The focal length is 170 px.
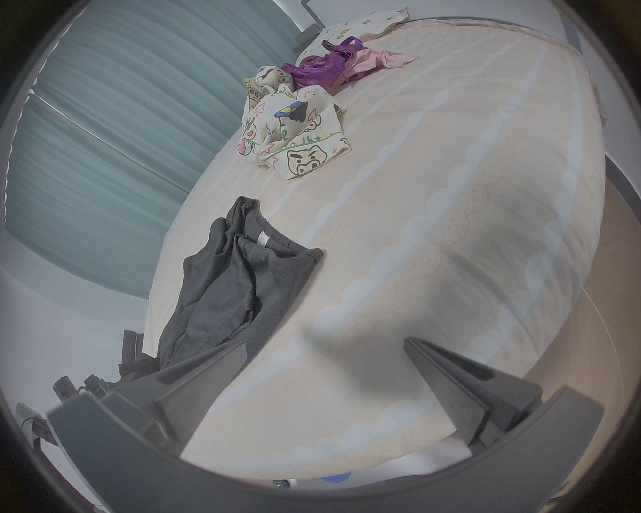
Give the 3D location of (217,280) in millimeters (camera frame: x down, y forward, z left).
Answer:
(30, 207, 135)

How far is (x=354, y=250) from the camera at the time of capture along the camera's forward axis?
0.417 ft

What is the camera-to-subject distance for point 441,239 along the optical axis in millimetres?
94

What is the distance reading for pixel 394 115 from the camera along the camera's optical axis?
157 mm

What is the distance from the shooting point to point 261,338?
139 millimetres

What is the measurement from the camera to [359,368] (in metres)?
0.094

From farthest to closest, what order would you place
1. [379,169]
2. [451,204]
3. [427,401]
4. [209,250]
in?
[209,250]
[379,169]
[451,204]
[427,401]

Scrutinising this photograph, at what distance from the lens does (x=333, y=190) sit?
16.5 centimetres

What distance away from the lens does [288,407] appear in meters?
0.106

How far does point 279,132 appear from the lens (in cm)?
19.4

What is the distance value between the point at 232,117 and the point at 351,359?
1698 mm

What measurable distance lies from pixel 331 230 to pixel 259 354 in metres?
0.128

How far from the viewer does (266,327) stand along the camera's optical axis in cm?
13.8

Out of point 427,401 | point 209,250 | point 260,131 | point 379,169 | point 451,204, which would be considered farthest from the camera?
point 209,250

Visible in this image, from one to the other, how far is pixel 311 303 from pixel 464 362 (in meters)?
0.103

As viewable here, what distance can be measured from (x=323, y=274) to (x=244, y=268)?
0.097 meters

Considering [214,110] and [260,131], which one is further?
[214,110]

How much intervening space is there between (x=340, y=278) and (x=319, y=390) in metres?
0.081

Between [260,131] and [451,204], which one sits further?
[260,131]

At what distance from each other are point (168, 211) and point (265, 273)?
1814mm

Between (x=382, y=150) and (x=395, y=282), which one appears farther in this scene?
(x=382, y=150)

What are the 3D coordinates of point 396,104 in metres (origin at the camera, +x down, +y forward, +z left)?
(-0.194, 0.164, -0.096)

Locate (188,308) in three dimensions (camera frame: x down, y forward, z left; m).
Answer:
(0.084, 0.239, 0.220)
